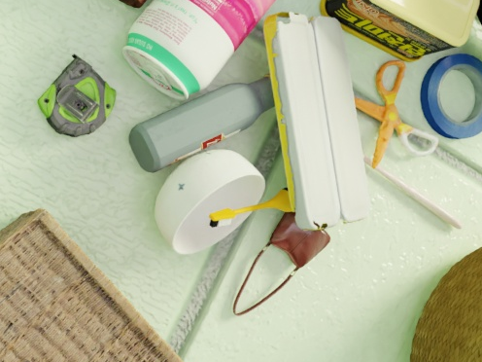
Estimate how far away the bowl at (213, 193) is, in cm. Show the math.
Opposite edges: (165, 240), (249, 161)
Actual span ~ 10.6 cm
Apparent span = sqrt((249 - 165)**2 + (240 - 161)**2) = 115 px
Focal length ~ 890 px
Distance from the camera = focal length * actual span / apparent span = 890 * 10.6 / 115 = 82.0 cm
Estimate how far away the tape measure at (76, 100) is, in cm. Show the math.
Opposite edges: (100, 76), (55, 131)
Actual span ~ 6.5 cm
Apparent span = sqrt((100 - 55)**2 + (131 - 76)**2) = 71 px
Distance from the camera = focal length * actual span / apparent span = 890 * 6.5 / 71 = 81.5 cm
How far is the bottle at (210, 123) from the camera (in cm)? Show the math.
Opposite edges: (133, 154), (271, 90)
Actual span ~ 14.4 cm
Apparent span = sqrt((271 - 133)**2 + (154 - 90)**2) = 152 px
Distance from the camera = focal length * actual span / apparent span = 890 * 14.4 / 152 = 84.3 cm
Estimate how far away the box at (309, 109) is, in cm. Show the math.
Opposite edges: (301, 14), (334, 227)
Actual span ~ 20.9 cm
Apparent span = sqrt((334 - 301)**2 + (227 - 14)**2) = 216 px
Distance from the camera = focal length * actual span / apparent span = 890 * 20.9 / 216 = 86.1 cm
